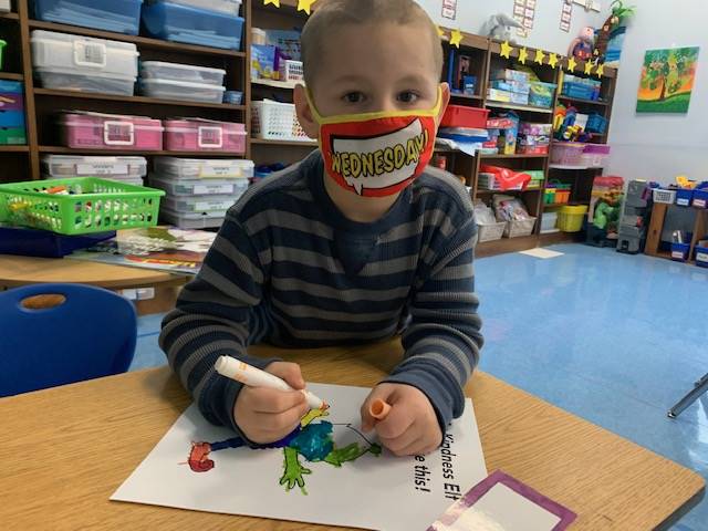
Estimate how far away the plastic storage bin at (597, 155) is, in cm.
495.7
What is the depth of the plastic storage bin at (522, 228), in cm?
461.7
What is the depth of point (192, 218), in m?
2.725
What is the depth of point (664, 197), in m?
4.426
